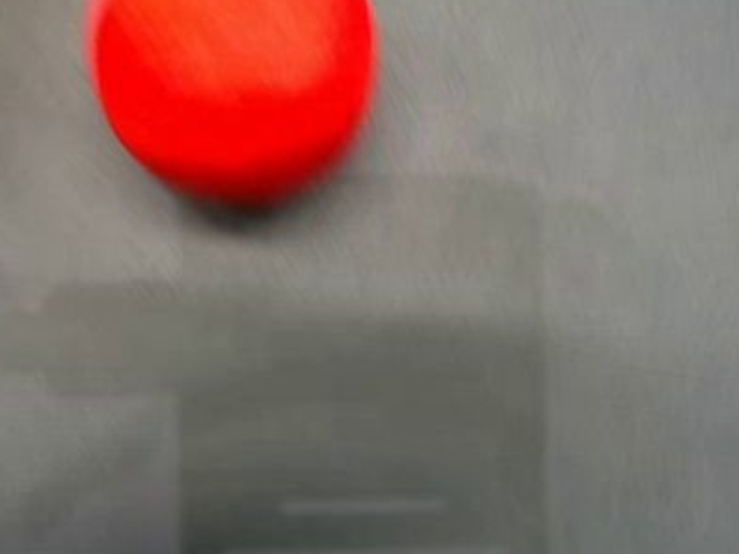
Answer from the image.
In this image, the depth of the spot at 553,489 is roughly 127 mm.
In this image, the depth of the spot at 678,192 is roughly 137 mm.
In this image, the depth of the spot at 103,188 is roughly 130 mm.
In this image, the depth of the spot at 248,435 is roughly 125 mm.
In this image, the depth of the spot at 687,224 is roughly 136 mm.
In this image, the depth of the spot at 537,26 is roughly 139 mm.
